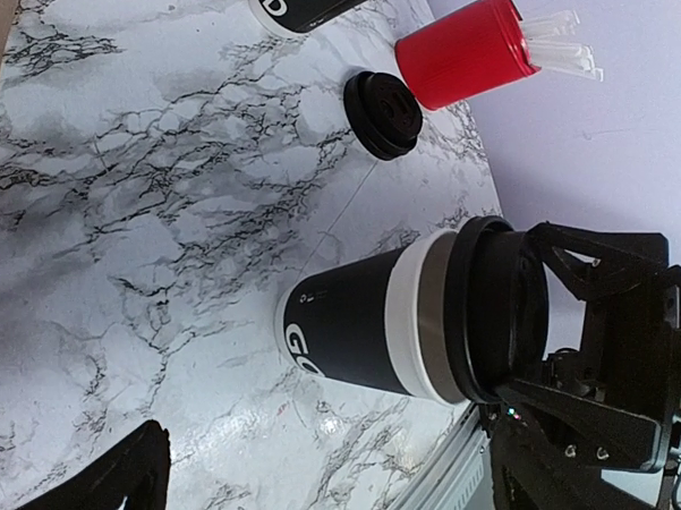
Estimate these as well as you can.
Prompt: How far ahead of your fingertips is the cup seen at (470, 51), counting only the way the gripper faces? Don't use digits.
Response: three hundred fifty-eight millimetres

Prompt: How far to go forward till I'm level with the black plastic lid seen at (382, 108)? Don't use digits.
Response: two hundred seventy-nine millimetres

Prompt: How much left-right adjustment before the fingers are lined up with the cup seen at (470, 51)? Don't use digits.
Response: right: one hundred fifty-eight millimetres

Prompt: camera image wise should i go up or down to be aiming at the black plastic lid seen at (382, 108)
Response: up

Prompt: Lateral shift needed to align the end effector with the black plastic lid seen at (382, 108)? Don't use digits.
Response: right: forty-eight millimetres

